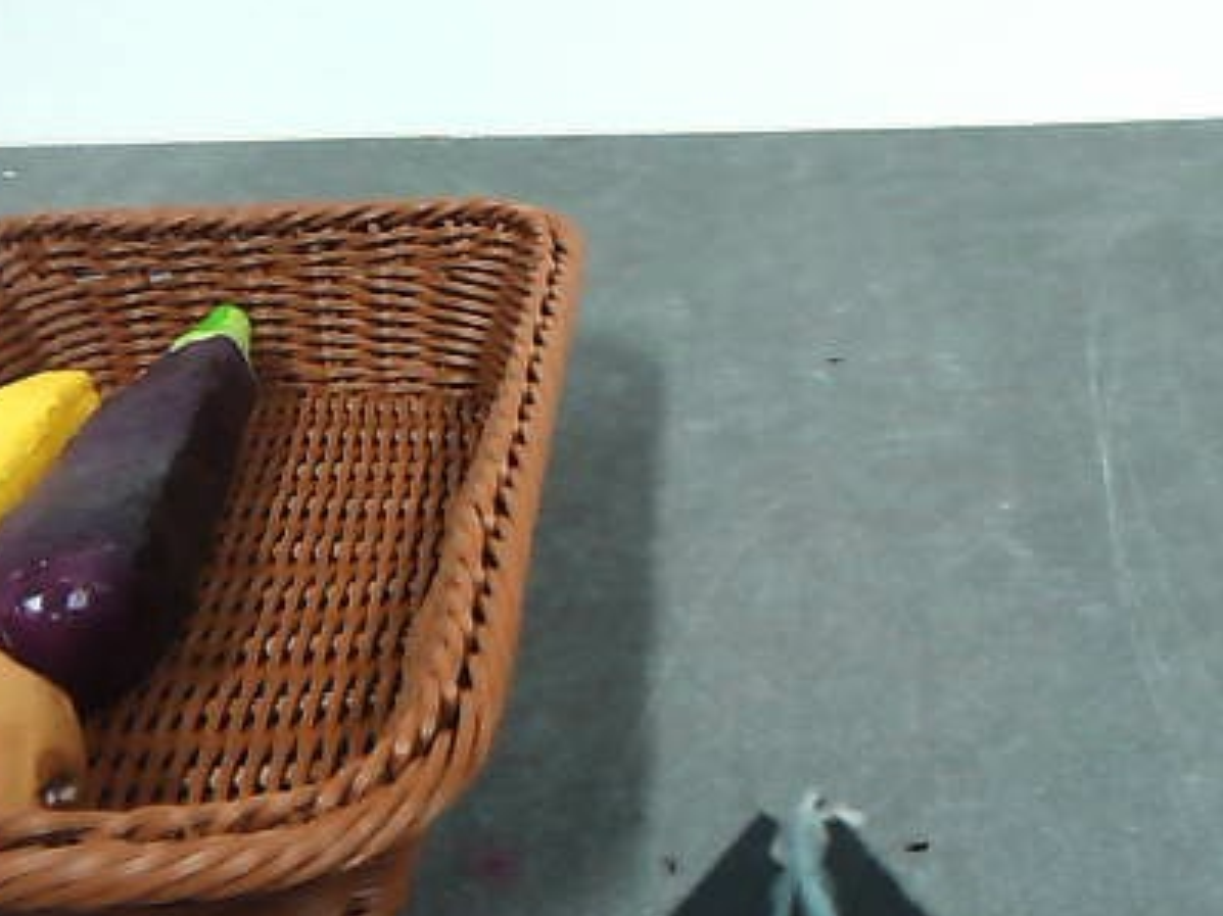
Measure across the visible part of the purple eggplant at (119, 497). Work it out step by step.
Physical size ≈ 3.9 cm
Endpoints: (63, 457), (205, 558)
Size in the image = √((205 − 63)² + (558 − 457)²) = 174 px
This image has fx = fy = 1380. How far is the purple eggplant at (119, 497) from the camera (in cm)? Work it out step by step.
Distance from the camera = focal length × physical size ÷ size in the image = 1380 × 3.9 ÷ 174 = 30.9 cm
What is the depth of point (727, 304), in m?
0.529
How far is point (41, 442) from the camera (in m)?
0.339
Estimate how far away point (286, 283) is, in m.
0.428
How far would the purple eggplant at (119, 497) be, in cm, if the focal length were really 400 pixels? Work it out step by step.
Distance from the camera = focal length × physical size ÷ size in the image = 400 × 3.9 ÷ 174 = 9.0 cm
